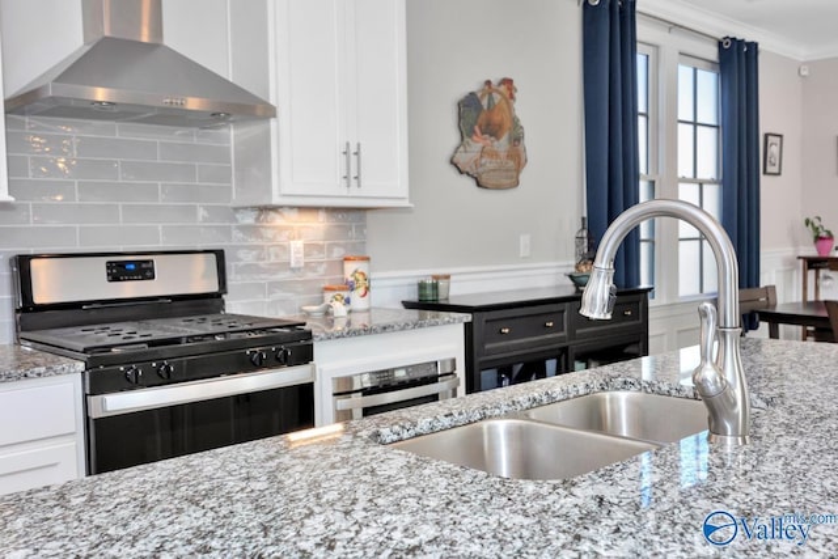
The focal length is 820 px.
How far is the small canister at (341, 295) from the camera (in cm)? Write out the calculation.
Endpoints: (322, 296), (349, 296)
Physical span: about 11.4 cm
Span in the image = 349 - 322 = 27 px
Depth = focal length * physical span / span in the image = 820 * 11.4 / 27 = 346.2 cm
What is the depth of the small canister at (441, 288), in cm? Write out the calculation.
Endpoints: (440, 274), (440, 300)
Physical span: about 12.4 cm
Span in the image = 300 - 274 = 26 px
Depth = focal length * physical span / span in the image = 820 * 12.4 / 26 = 391.1 cm
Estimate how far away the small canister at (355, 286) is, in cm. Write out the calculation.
Endpoints: (355, 255), (358, 310)
Physical span: about 23.8 cm
Span in the image = sqrt((358 - 355)^2 + (310 - 255)^2) = 55 px
Depth = focal length * physical span / span in the image = 820 * 23.8 / 55 = 354.8 cm
